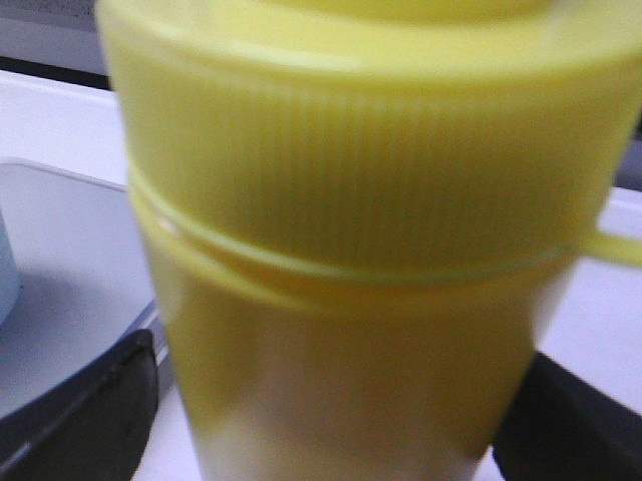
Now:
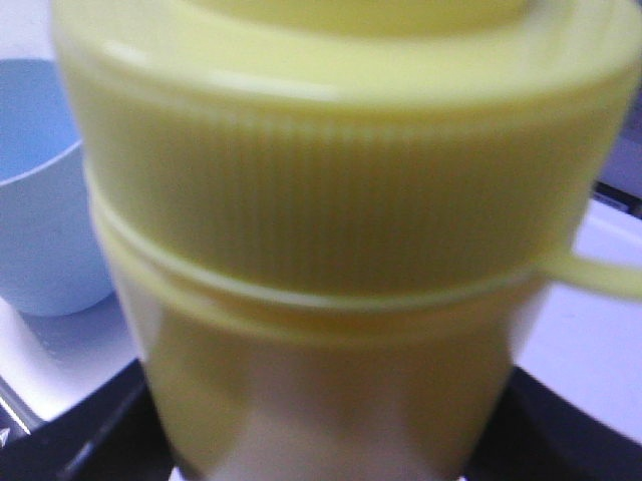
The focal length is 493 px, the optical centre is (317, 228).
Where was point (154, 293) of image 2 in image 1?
moved
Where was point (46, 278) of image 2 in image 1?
out of view
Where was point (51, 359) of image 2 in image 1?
out of view
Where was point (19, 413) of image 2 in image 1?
out of view
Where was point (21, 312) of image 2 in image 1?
out of view
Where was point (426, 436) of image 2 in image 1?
on the gripper
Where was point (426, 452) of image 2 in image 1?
on the gripper
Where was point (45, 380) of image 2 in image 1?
out of view
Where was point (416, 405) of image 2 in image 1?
on the gripper
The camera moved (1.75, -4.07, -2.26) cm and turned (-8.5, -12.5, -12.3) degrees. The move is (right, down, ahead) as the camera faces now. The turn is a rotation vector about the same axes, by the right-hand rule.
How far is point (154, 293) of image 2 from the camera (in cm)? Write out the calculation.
Same point in image 1: it moved, so can't triangulate
Depth ≈ 6.7 cm
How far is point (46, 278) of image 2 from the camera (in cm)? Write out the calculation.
Same point in image 1: out of view, so can't triangulate
Depth ≈ 18.1 cm
